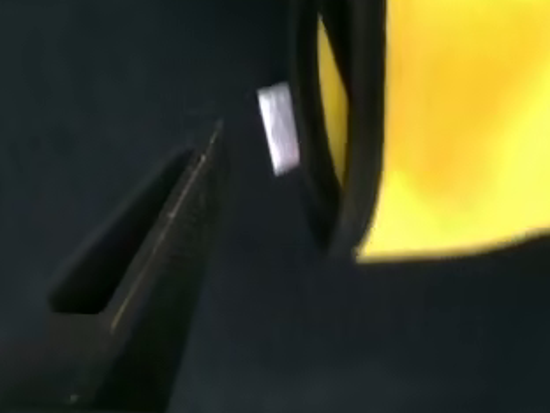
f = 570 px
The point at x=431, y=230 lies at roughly 7.6 in from the camera.
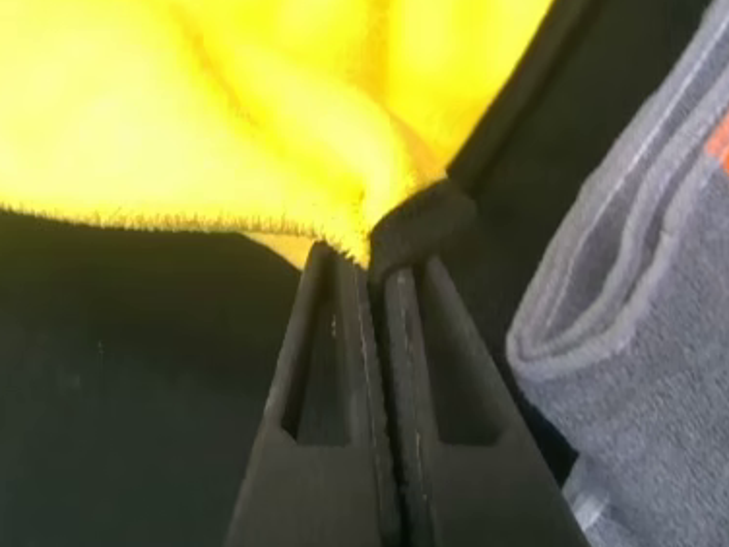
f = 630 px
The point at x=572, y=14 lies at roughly 8.6 in from the camera.
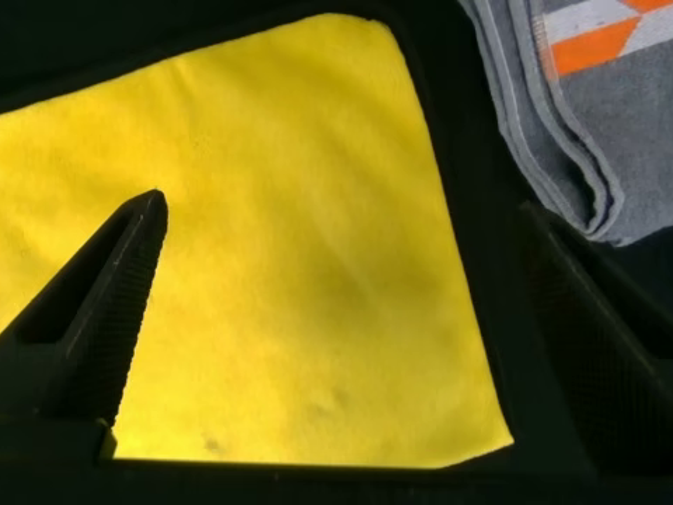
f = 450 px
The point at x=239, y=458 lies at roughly 10.5 in from the camera.
